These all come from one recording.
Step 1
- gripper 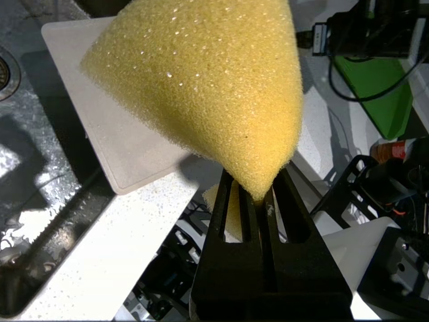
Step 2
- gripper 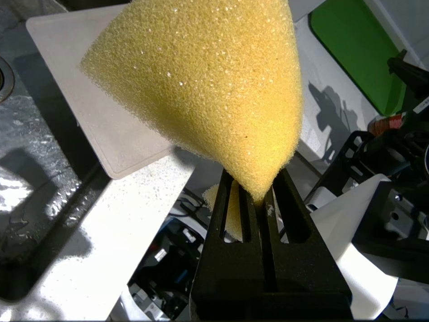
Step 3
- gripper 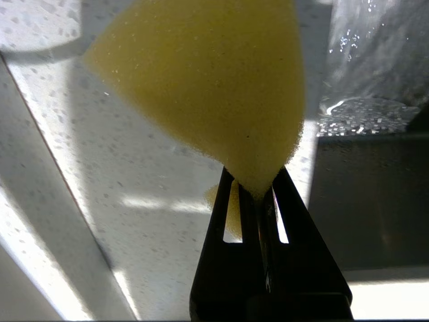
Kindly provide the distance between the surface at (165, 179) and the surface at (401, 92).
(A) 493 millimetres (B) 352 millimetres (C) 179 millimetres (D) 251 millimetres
B
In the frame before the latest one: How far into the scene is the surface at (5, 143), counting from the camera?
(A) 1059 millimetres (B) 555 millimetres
B
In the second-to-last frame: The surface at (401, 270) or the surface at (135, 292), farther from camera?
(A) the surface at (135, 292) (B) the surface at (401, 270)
A
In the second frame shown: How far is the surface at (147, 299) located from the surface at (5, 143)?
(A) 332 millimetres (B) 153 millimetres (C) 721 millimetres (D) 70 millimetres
C
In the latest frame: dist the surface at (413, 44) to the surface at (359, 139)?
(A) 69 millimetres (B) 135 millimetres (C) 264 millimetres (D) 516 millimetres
B
